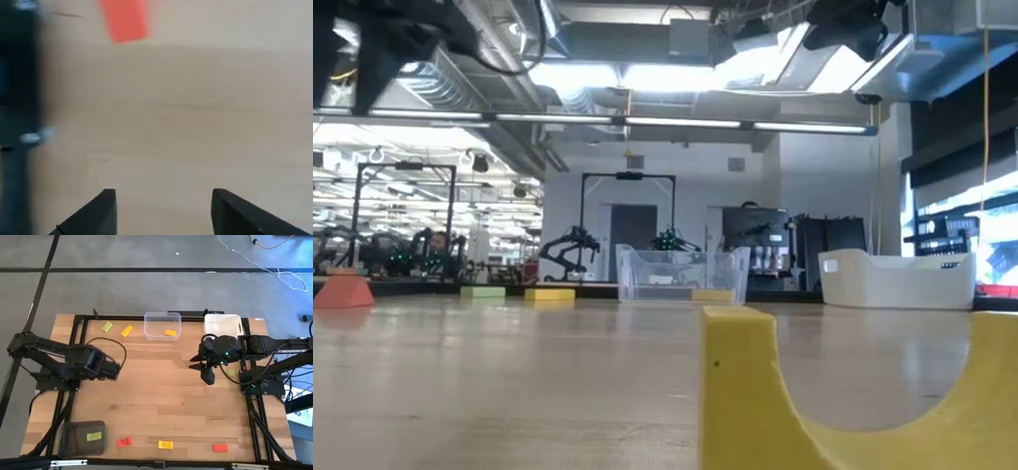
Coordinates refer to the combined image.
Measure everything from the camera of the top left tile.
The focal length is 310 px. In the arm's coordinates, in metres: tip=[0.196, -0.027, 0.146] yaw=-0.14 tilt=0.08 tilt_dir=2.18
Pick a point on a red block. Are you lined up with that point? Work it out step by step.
Red block: at (123, 7)
Spot straight below the gripper: (154, 119)
Offset right in the picture ≈ -0.026 m
Offset up in the picture ≈ 0.088 m
Picture right, in the arm's axes = (cos(yaw), sin(yaw)) = (cos(-0.14), sin(-0.14)) = (0.990, -0.140)
Picture up, in the arm's axes = (-sin(yaw), cos(yaw)) = (0.140, 0.990)
Move = offset right · picture right + offset up · picture up = -0.026 · (0.990, -0.140) + 0.088 · (0.140, 0.990) = (-0.013, 0.091) m
New position = tip + move = (0.196, -0.027) + (-0.013, 0.091) = (0.183, 0.064) m
Length of the move = √((-0.013)² + 0.091²) = 0.092 m
Lined up (within 0.02 m)? 0.092 ≥ 0.02, so no
